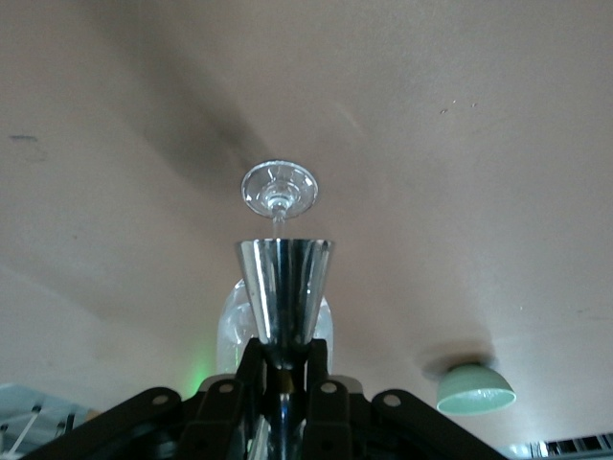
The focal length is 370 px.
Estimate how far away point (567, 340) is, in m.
0.606
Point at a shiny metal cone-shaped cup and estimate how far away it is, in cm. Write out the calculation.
Pixel: (283, 270)
Edges: (284, 239), (284, 368)
Size in the image = 368 − 239 = 129 px
Physical size ≈ 4.9 cm
Distance from the camera = focal length × physical size ÷ size in the image = 370 × 4.9 ÷ 129 = 14.1 cm
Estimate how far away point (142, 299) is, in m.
0.472
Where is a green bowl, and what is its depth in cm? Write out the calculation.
Pixel: (471, 390)
Edges: (439, 389), (511, 389)
Size in the image = 511 − 439 = 72 px
Physical size ≈ 11.8 cm
Distance from the camera = focal length × physical size ÷ size in the image = 370 × 11.8 ÷ 72 = 60.6 cm
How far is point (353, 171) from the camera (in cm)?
33.0
